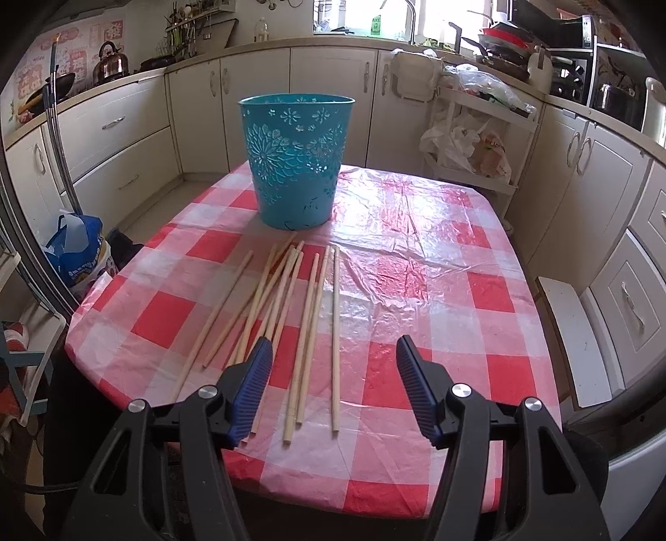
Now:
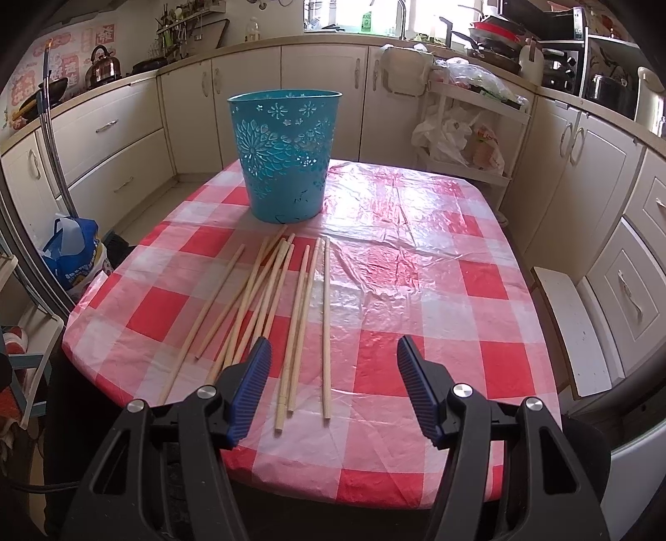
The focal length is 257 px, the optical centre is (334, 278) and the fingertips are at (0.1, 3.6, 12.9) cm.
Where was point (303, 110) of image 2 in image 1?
[316, 116]
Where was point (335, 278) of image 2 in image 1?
[344, 288]
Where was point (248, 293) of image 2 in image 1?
[257, 301]
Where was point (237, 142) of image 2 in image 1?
[248, 146]
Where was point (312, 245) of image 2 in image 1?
[322, 253]
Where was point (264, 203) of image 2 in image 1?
[273, 209]
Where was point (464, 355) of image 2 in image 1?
[470, 368]
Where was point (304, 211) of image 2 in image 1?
[314, 218]
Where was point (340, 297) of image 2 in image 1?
[350, 308]
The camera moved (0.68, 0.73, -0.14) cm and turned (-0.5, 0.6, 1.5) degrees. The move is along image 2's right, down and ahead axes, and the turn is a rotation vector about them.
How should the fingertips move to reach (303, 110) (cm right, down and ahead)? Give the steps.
Match in image 1: (316, 116)
Lens distortion: too large to triangulate
Estimated depth ≈ 21.0 cm
Right of the camera ≈ -3.1 cm
Down from the camera ≈ -16.4 cm
From the fingertips = (right, down, depth) - fingertips = (-3.1, -16.4, 21.0) - (0.1, 3.6, 12.9) = (-3.2, -20.0, 8.1) cm
Between the fingers? no
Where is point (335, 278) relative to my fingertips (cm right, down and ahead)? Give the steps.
Match in image 1: (344, 288)
Lens distortion: small
Corrected for the turn = (344, 288) rotated by (0.5, -0.6, -1.5) degrees = (342, 286)
Shift in y = 286 - 278 = 8 px, too small to triangulate
Estimated depth ≈ 25.2 cm
Right of the camera = (x - centre x) × depth / focal length = (335 - 334) × 25.2 / 257 = 0.1 cm
Down from the camera = (y - centre y) × depth / focal length = (278 - 278) × 25.2 / 257 = 0.0 cm
From the fingertips = (right, down, depth) - fingertips = (0.1, 0.0, 25.2) - (0.1, 3.6, 12.9) = (0.0, -3.6, 12.3) cm
Between the fingers? no
